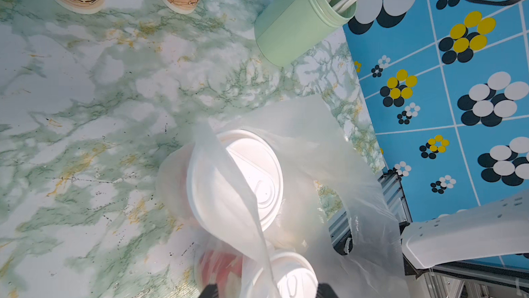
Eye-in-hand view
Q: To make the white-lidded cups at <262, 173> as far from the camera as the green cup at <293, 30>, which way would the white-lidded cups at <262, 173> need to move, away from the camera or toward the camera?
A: Away from the camera.
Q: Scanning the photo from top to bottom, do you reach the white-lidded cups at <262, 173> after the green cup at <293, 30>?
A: Yes.
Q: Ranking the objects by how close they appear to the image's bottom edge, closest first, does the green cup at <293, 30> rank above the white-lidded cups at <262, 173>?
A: No.
